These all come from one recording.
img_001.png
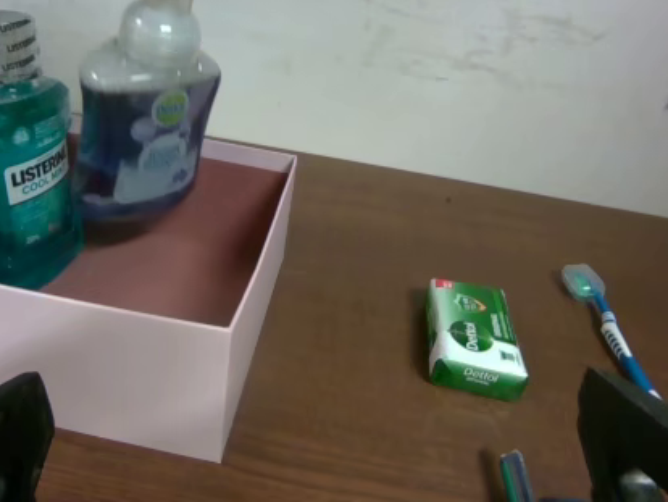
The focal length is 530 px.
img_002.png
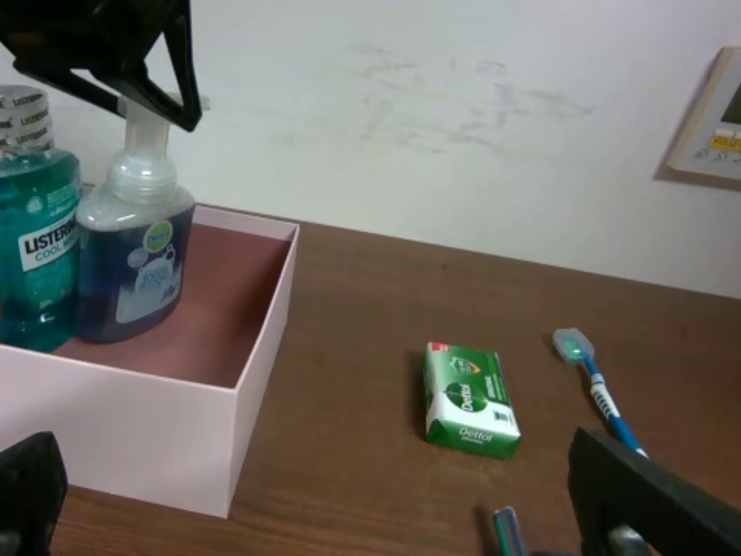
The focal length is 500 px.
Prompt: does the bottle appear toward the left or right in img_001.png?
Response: left

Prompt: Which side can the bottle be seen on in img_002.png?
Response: left

